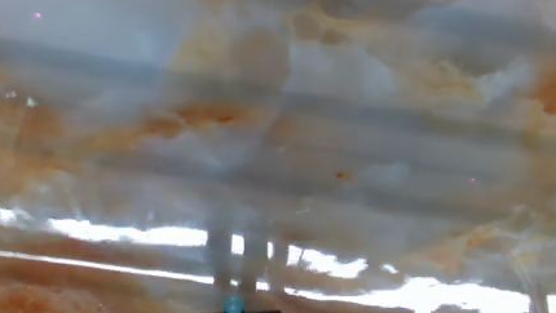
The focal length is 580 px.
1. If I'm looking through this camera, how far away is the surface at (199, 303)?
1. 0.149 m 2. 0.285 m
2.
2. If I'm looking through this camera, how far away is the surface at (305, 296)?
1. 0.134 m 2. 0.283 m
2.
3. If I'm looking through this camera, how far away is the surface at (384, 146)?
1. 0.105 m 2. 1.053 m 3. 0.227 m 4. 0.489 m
3.
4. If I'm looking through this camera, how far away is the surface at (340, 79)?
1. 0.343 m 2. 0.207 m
2.
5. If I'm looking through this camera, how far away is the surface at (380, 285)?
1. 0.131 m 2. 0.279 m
2.
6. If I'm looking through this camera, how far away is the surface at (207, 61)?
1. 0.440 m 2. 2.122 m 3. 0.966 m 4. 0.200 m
4.
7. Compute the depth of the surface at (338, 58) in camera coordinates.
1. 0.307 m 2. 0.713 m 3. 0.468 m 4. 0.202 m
4.
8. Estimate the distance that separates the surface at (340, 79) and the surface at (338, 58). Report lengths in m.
0.008 m
